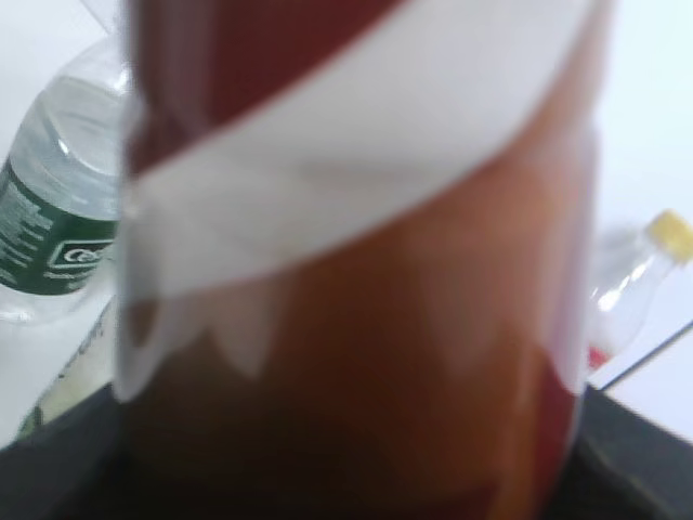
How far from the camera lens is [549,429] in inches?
2.92

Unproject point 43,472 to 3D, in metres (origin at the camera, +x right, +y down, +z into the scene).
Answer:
(-0.036, 0.028, 0.064)

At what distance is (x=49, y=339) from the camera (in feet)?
0.853

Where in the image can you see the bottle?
(357, 271)

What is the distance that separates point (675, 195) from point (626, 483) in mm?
389

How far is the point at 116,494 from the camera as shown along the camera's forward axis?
0.063m

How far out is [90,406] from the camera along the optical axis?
0.081 meters

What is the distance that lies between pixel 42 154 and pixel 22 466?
177 mm

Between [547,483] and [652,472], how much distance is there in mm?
14

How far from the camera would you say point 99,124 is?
22.0 centimetres

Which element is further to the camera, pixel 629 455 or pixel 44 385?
pixel 44 385

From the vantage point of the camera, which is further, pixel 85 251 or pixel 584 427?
pixel 85 251

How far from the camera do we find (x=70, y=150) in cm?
21.0

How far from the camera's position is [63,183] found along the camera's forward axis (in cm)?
21.4

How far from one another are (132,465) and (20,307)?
220mm

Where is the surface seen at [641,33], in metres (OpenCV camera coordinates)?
(0.200, -0.142, 0.367)

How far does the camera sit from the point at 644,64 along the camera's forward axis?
371 millimetres

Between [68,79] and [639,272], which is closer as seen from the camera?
[68,79]
